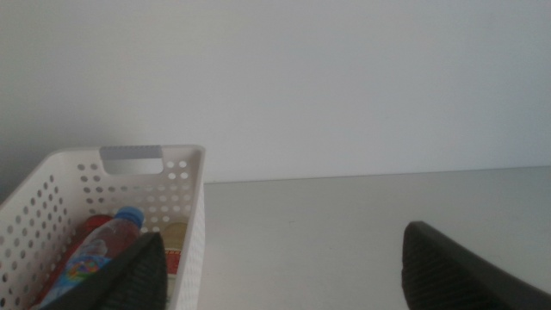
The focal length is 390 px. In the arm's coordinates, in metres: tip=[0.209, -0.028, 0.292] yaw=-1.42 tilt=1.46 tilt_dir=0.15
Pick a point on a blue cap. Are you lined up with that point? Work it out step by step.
Blue cap: at (129, 212)
Spot straight below the gripper: below the picture
Error right in the picture ≈ -0.173 m
Error up in the picture ≈ 0.292 m
Picture right, in the arm's axes = (cos(yaw), sin(yaw)) = (cos(-1.42), sin(-1.42)) = (0.150, -0.989)
Picture up, in the arm's axes = (-sin(yaw), cos(yaw)) = (0.989, 0.150)
Move = error right × picture right + error up × picture up = -0.173 × (0.150, -0.989) + 0.292 × (0.989, 0.150) = (0.263, 0.215) m
Target = tip + move = (0.209, -0.028) + (0.263, 0.215) = (0.472, 0.187) m
Distance to move = √(0.263² + 0.215²) = 0.340 m
Lined up (within 0.02 m)? 0.340 ≥ 0.02, so no
